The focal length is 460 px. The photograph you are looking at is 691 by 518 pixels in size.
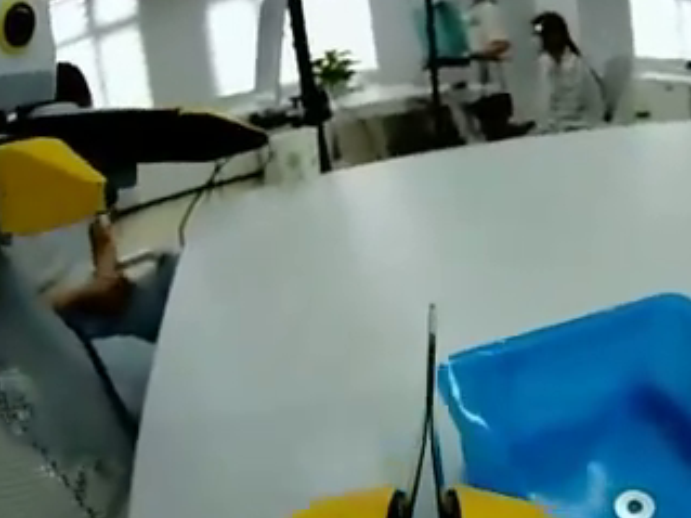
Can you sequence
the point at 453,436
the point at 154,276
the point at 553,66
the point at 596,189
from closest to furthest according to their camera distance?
1. the point at 453,436
2. the point at 596,189
3. the point at 154,276
4. the point at 553,66

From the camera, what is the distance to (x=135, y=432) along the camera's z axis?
24.1cm

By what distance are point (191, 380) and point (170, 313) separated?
109mm

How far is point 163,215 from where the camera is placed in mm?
3769

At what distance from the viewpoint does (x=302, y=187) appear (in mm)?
672

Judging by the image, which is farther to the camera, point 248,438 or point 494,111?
point 494,111

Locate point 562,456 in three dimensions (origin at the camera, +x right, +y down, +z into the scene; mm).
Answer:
(87, 83, 161)

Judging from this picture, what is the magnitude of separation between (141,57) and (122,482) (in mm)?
4376

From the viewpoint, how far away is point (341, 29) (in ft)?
13.00

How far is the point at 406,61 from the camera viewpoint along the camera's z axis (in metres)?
4.19

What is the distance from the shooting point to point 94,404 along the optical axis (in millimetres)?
228

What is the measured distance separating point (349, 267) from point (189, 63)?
162.53 inches

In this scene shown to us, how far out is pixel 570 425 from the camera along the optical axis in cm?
17.1

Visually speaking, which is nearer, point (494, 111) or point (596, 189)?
point (596, 189)

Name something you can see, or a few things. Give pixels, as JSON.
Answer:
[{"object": "tweezers", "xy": [427, 404]}]

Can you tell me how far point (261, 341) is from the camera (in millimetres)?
301

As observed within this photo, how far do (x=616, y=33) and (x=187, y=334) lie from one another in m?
4.34

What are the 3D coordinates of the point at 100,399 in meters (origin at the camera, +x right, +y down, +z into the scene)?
(-0.147, 0.080, 0.234)
